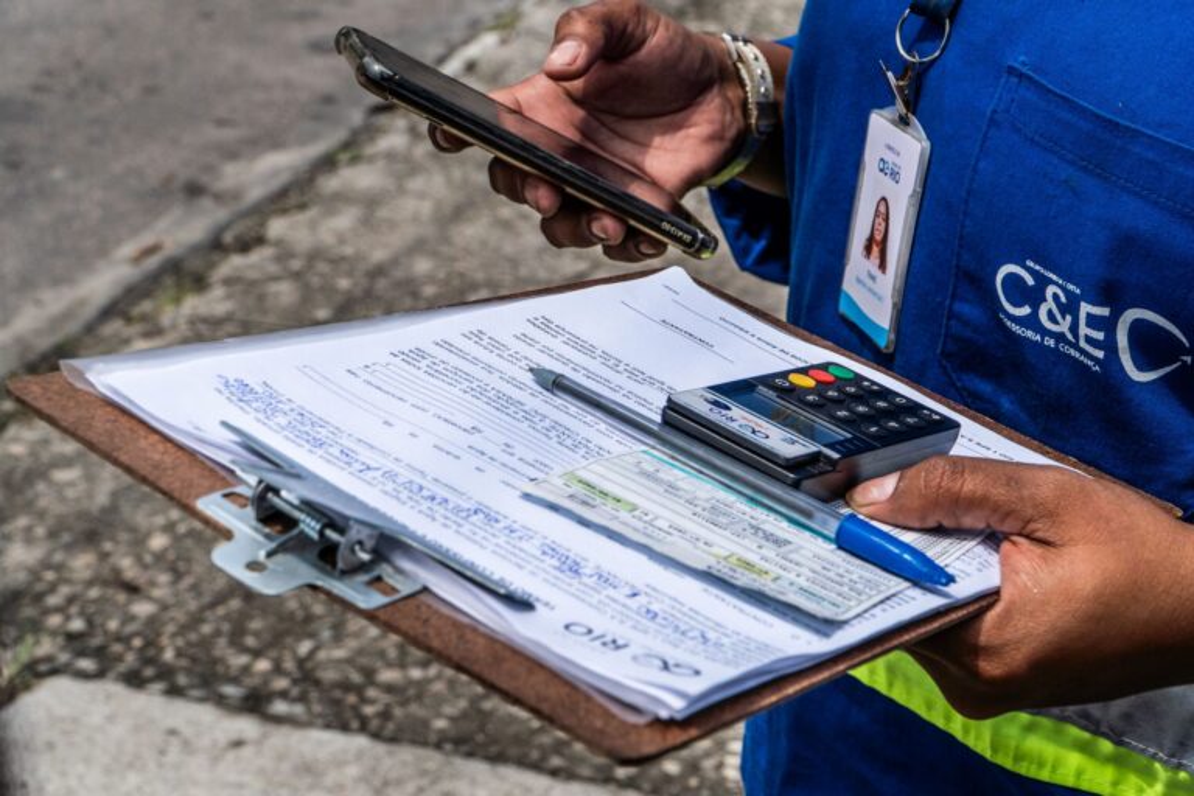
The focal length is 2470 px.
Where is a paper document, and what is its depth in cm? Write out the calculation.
Pixel: (509, 432)
Edges: (73, 363), (991, 588)
Apparent span = sqrt((991 - 73)**2 + (588 - 363)**2) = 945 px
True span ~ 28.5 cm
Distance from the camera = focal length * true span / apparent span = 2470 * 28.5 / 945 = 74.5 cm
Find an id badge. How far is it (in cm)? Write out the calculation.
Pixel: (882, 226)
Edges: (876, 344), (894, 108)
Apparent span = sqrt((894 - 876)**2 + (344 - 108)**2) = 237 px
True span ~ 8.5 cm
Distance from the camera = focal length * true span / apparent span = 2470 * 8.5 / 237 = 88.6 cm
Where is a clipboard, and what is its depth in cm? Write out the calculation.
Pixel: (459, 628)
Edges: (8, 387), (988, 605)
Apparent span = sqrt((988 - 8)**2 + (605 - 387)**2) = 1004 px
True span ~ 27.1 cm
Distance from the camera = focal length * true span / apparent span = 2470 * 27.1 / 1004 = 66.7 cm
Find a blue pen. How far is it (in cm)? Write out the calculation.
Pixel: (767, 488)
Edges: (530, 370), (950, 582)
Apparent span = sqrt((950 - 530)**2 + (582 - 370)**2) = 470 px
True span ~ 14.0 cm
Distance from the camera = focal length * true span / apparent span = 2470 * 14.0 / 470 = 73.6 cm
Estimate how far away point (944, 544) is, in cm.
75.1
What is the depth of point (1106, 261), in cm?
80.0
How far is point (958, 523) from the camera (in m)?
0.752
